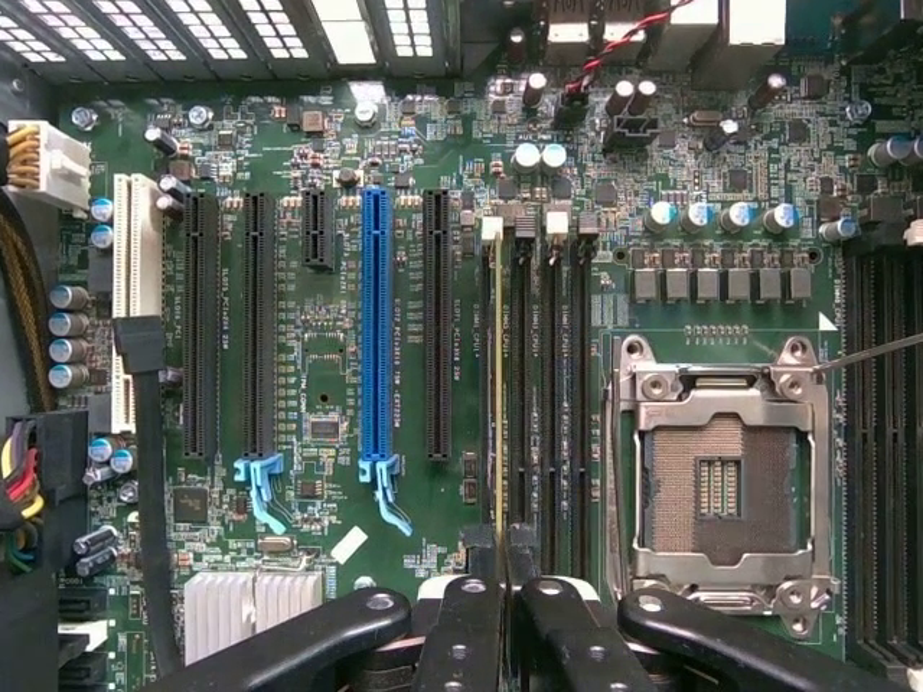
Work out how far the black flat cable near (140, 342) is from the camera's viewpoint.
0.18 m
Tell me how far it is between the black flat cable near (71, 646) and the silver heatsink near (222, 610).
0.05 m
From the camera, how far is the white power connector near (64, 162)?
0.18 m
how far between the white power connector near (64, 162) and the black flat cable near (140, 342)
0.07 m
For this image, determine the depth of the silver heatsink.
0.19 m
